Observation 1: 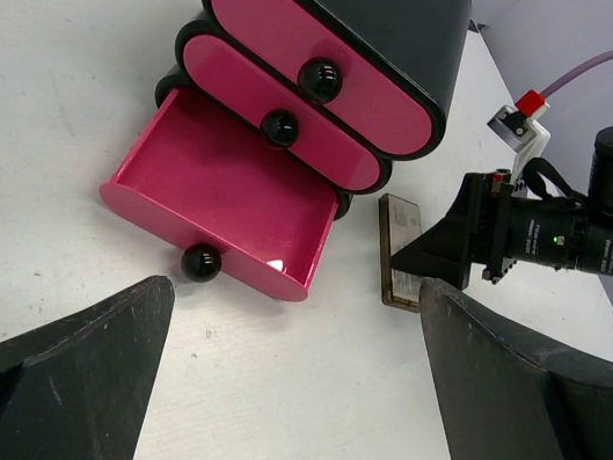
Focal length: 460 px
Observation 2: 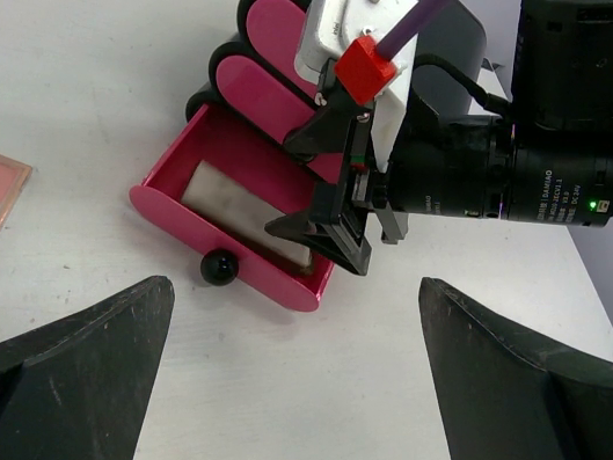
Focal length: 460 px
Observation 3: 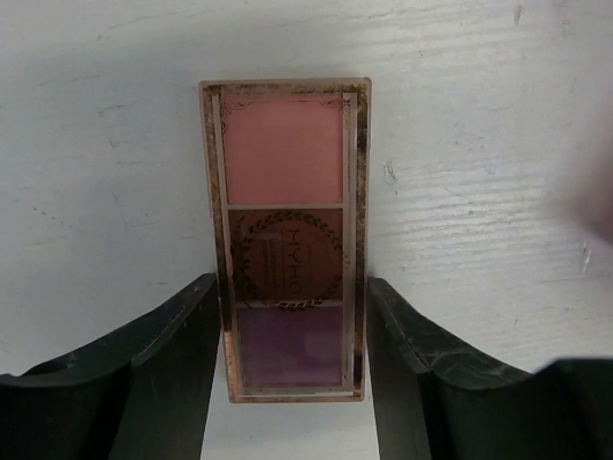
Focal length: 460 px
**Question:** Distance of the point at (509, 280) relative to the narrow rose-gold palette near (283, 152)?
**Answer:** 0.087 metres

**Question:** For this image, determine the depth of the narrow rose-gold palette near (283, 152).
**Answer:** 0.128 metres

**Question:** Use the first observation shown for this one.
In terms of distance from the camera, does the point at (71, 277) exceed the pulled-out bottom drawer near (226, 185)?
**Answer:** No

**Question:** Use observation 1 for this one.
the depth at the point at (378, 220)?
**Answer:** 0.502 metres

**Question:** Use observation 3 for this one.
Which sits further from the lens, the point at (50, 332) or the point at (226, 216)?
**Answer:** The point at (50, 332)

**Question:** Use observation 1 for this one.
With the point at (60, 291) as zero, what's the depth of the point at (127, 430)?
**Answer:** -0.194 metres

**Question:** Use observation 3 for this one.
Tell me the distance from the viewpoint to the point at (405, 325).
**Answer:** 0.099 metres

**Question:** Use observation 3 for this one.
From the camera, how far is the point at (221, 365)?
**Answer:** 0.117 metres

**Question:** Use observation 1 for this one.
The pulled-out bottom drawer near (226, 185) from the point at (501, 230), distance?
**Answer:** 0.237 metres

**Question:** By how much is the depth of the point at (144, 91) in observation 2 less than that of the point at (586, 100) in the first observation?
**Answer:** 0.344 metres

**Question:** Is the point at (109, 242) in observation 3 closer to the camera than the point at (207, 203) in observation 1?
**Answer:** Yes

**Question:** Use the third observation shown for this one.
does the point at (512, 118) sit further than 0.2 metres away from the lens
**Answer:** No

